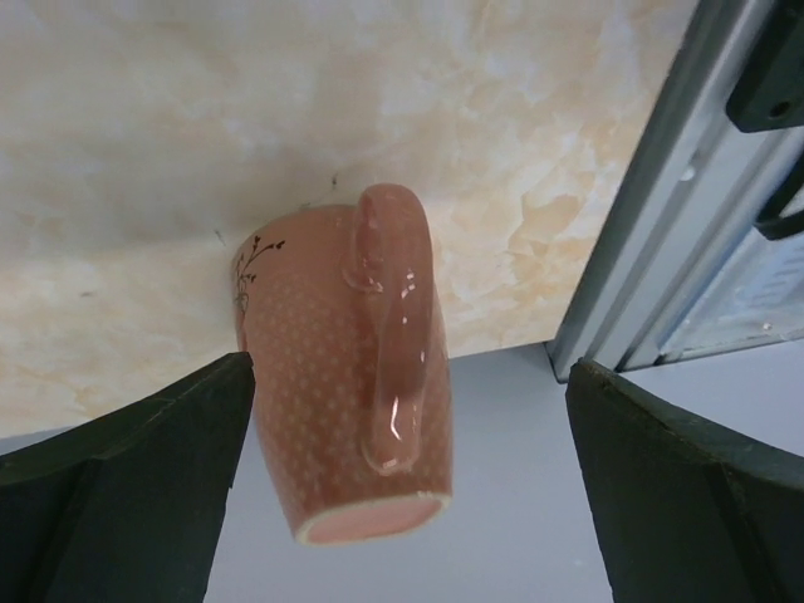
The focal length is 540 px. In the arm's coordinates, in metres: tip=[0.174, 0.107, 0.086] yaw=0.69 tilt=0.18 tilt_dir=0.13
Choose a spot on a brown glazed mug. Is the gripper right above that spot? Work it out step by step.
Brown glazed mug: at (336, 300)
Going straight down, the gripper lands at: (404, 364)
Offset right in the image ≈ -0.018 m
Offset up in the image ≈ -0.014 m (measured parallel to the ground, though from here the point appears above the landing spot)
Image right, in the arm's axes = (cos(yaw), sin(yaw)) = (cos(0.69), sin(0.69)) = (0.771, 0.637)
Image up, in the arm's axes = (-sin(yaw), cos(yaw)) = (-0.637, 0.771)
Move = offset right × image right + offset up × image up = -0.018 × (0.771, 0.637) + (-0.014) × (-0.637, 0.771) = (-0.005, -0.022) m
Target = tip + move = (0.174, 0.107) + (-0.005, -0.022) = (0.169, 0.085) m
Distance to move = √((-0.005)² + (-0.022)²) = 0.023 m
Lined up (within 0.02 m)? 0.023 ≥ 0.02, so no
